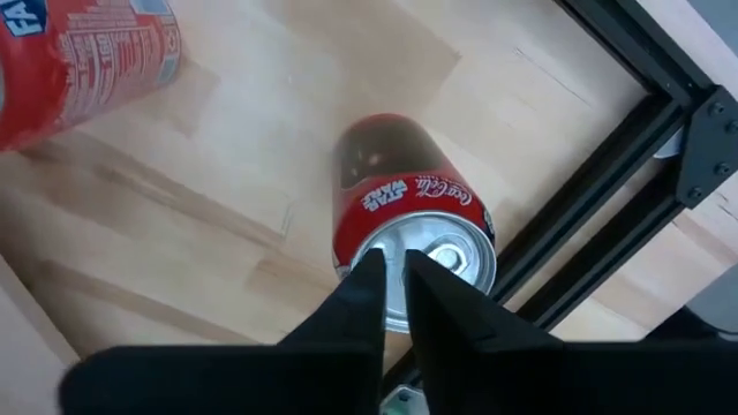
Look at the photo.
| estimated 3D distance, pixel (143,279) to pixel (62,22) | 21 cm |
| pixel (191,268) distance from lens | 27 cm |
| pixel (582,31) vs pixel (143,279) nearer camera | pixel (582,31) |
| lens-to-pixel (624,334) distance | 33 cm |
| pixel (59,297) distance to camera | 27 cm |
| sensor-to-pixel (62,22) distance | 11 cm |
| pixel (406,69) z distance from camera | 22 cm |
